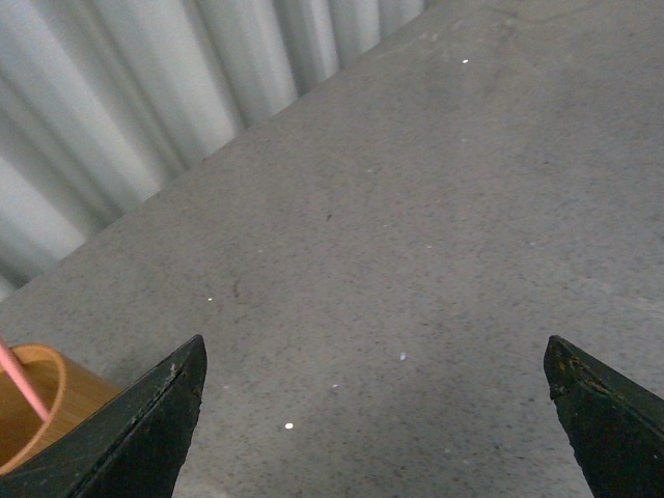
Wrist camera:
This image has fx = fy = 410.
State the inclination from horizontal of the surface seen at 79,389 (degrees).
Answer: 90
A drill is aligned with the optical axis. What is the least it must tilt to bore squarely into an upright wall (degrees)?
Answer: 49
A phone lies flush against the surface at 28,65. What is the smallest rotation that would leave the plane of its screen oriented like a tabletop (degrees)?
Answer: 88
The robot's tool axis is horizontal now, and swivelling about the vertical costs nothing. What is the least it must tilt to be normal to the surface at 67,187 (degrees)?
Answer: 2
